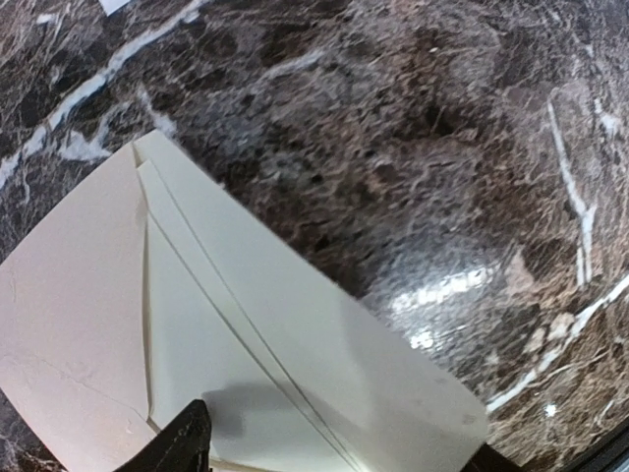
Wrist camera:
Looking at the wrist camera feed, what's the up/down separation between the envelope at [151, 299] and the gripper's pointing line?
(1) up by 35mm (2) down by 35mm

(1) up by 35mm

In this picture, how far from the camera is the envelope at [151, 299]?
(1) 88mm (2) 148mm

(1) 88mm

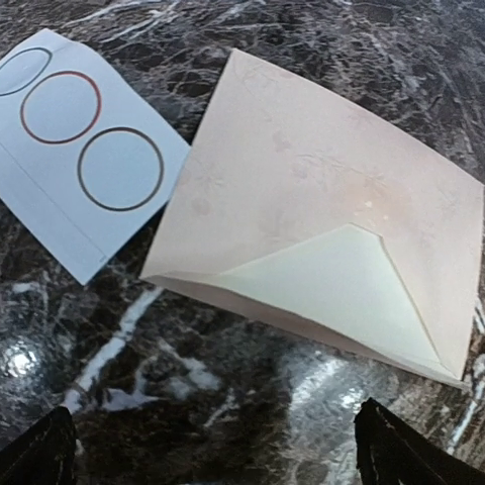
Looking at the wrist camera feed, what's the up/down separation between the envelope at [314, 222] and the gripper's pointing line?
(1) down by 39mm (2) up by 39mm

(2) up by 39mm

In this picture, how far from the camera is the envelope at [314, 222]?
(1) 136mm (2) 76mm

(1) 136mm

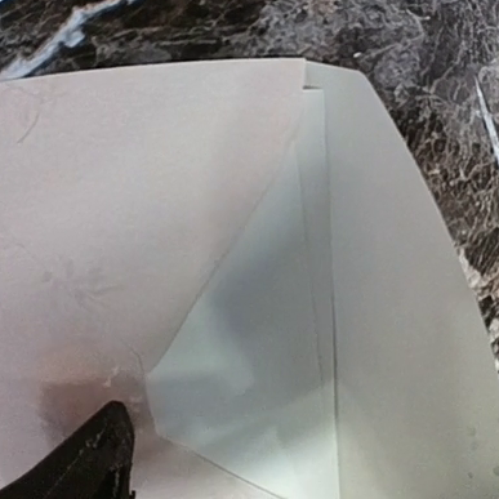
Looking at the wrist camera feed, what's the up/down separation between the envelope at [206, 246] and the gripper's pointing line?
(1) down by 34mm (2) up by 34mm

(2) up by 34mm

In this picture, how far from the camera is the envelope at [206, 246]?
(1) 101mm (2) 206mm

(1) 101mm

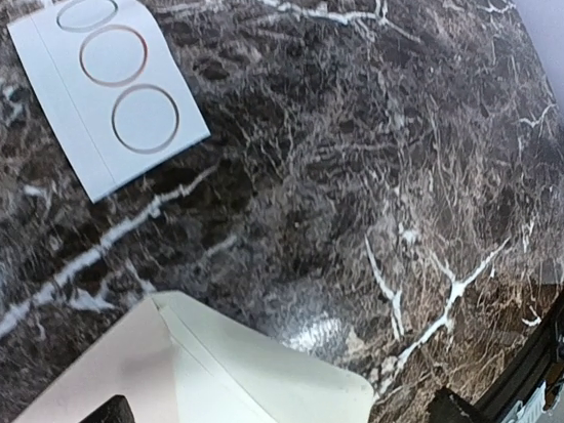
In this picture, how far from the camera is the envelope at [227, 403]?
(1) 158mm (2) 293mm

(1) 158mm

